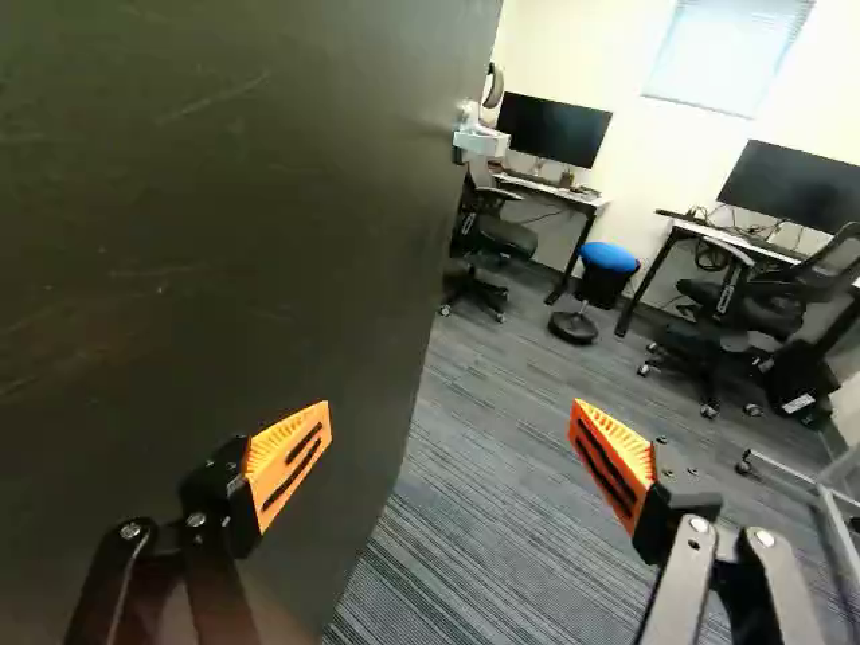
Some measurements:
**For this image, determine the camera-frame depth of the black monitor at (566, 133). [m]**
Roughly 2.273 m from the viewpoint.

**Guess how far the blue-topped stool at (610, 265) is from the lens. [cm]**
About 170.4 cm from the camera.

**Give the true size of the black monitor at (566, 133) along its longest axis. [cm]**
Approximately 76.8 cm.

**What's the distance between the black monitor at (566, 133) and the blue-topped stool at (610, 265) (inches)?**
They're about 47.7 in apart.

